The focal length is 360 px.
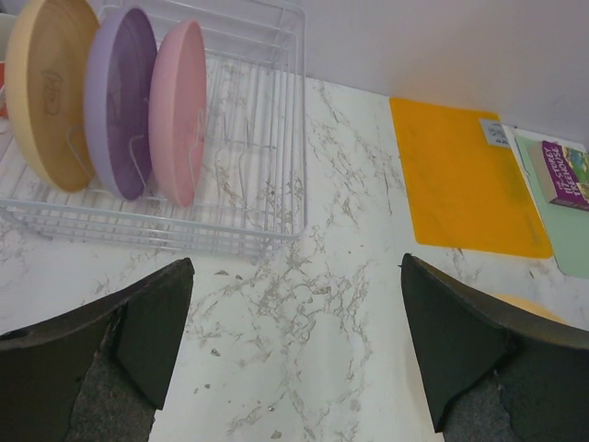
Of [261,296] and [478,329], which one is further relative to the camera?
[261,296]

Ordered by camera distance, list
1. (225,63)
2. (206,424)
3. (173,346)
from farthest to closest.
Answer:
(225,63)
(206,424)
(173,346)

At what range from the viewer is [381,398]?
41.0cm

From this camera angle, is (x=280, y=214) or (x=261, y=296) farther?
(x=280, y=214)

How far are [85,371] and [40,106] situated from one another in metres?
0.37

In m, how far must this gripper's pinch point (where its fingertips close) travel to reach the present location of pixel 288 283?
0.30

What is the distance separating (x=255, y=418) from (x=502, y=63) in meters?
0.68

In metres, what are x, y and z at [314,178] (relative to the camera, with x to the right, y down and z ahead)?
(0.022, -0.066, 0.541)

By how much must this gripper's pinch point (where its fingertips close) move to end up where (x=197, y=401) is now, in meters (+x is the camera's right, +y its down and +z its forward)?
(-0.101, 0.161, 0.211)

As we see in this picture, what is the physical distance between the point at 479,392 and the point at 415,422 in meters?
0.38

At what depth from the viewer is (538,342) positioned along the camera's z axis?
6.5 cm

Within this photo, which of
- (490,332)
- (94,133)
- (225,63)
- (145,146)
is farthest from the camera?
(225,63)

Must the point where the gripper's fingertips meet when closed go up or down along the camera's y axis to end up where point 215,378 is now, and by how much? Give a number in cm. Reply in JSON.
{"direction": "down", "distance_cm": 14.4}

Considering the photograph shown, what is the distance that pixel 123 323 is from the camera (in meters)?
0.09

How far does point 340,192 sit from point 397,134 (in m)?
0.19

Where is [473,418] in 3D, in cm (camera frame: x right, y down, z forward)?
(4.3, 4.8, 8.8)

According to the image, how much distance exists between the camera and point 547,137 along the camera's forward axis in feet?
2.54

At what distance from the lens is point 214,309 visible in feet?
1.34

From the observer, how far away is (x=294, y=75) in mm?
643

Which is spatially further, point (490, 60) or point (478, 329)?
point (490, 60)

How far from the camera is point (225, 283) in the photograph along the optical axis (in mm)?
426

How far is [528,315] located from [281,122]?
0.53 m

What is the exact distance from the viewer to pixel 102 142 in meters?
0.30

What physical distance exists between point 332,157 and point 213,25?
0.922ft

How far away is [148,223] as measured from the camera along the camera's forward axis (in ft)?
1.44

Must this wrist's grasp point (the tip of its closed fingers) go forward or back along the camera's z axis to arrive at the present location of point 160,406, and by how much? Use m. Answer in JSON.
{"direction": "back", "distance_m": 0.033}

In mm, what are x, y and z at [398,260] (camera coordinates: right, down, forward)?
(140, 53, 510)
